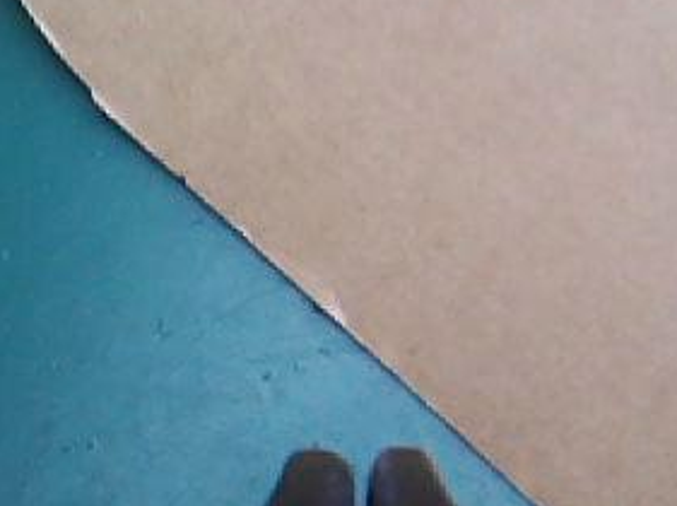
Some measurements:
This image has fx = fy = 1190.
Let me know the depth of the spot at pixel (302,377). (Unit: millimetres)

approx. 211 millimetres

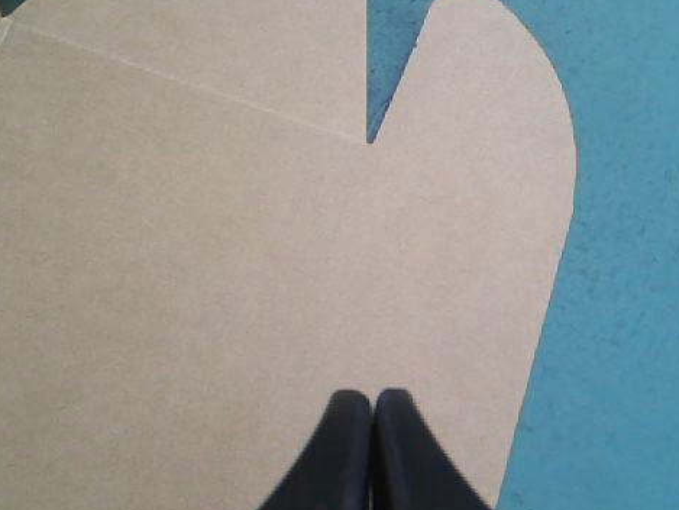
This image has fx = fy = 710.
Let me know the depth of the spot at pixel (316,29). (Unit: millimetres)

approx. 357 millimetres

